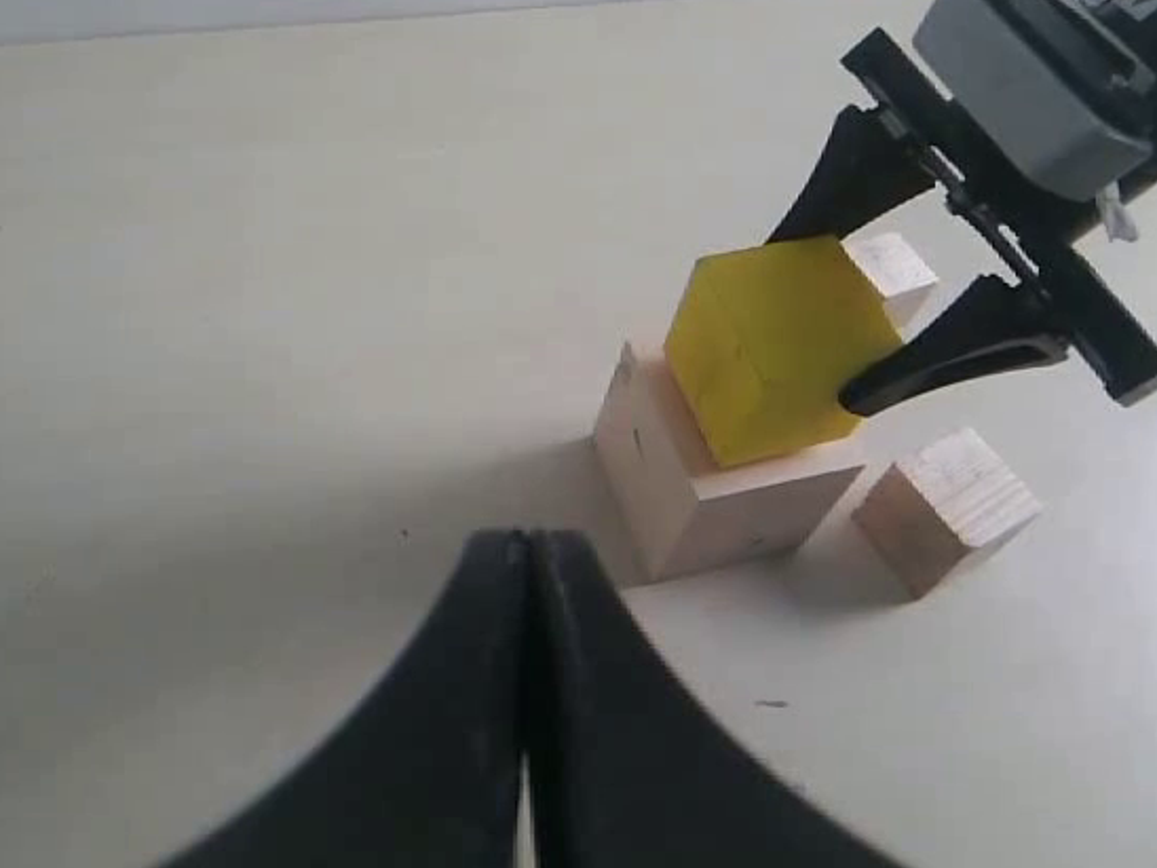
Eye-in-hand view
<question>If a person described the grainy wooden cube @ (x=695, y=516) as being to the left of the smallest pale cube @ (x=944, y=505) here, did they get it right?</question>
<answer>yes</answer>
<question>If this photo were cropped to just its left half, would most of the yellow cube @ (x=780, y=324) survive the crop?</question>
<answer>no</answer>
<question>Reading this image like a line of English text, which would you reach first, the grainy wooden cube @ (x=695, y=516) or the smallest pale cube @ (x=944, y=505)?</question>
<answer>the grainy wooden cube</answer>
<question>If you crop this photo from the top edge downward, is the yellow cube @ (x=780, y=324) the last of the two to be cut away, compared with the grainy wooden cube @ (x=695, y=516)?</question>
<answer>no</answer>
